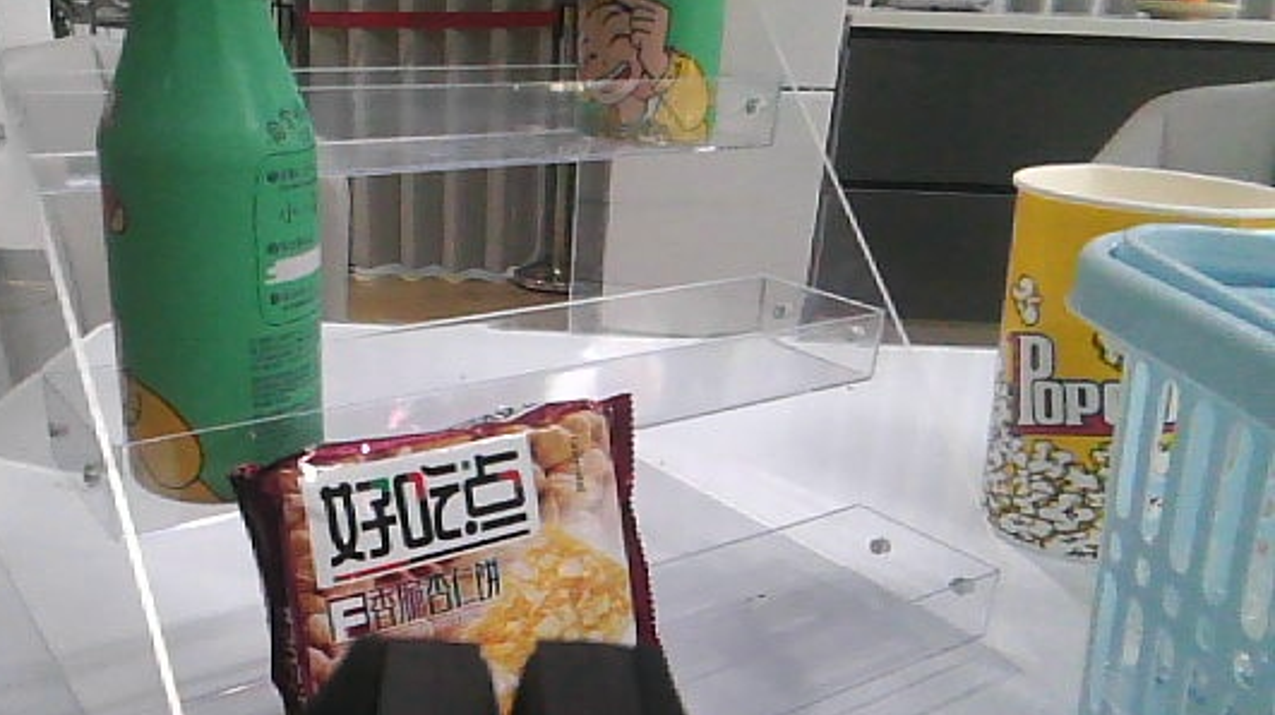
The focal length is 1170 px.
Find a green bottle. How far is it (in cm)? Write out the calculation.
Position in the image: (205, 137)
Endpoints: (105, 222), (316, 211)
Size in the image = sqrt((316 - 105)**2 + (222 - 211)**2) = 211 px
Actual size ~ 6.3 cm
Depth = focal length * actual size / size in the image = 1170 * 6.3 / 211 = 34.9 cm
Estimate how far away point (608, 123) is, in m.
0.51
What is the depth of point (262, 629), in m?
0.50
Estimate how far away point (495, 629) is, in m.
0.38
